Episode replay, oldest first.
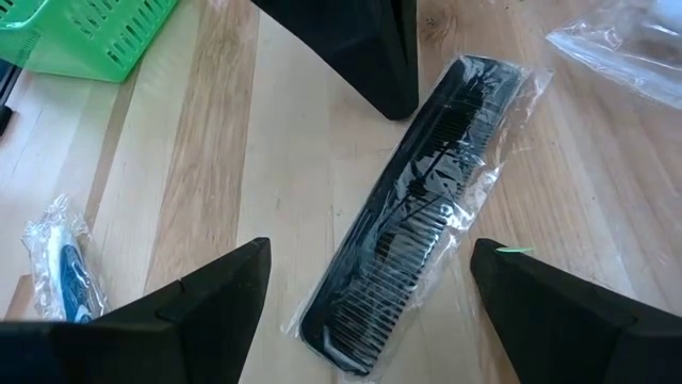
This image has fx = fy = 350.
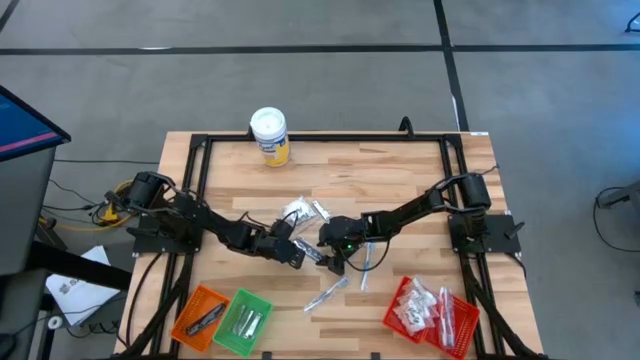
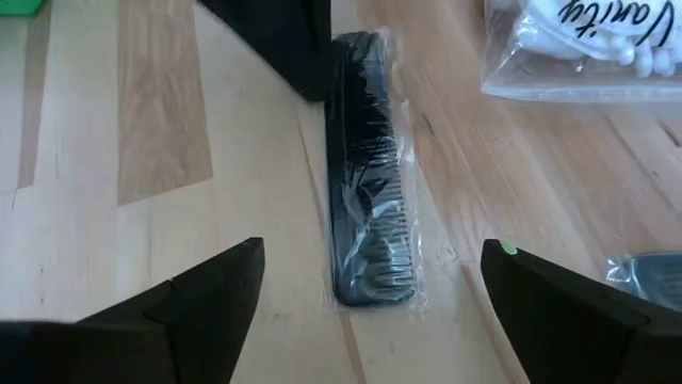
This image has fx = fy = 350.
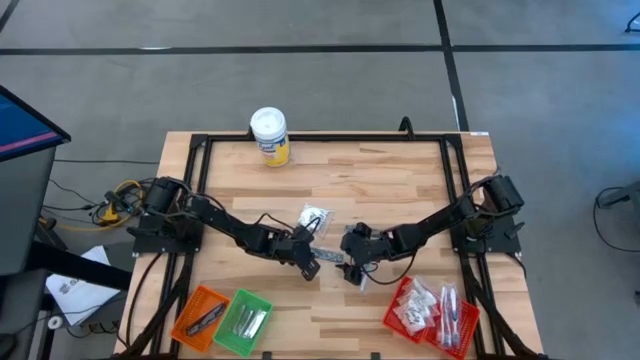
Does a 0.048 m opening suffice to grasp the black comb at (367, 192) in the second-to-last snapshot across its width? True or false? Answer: True.
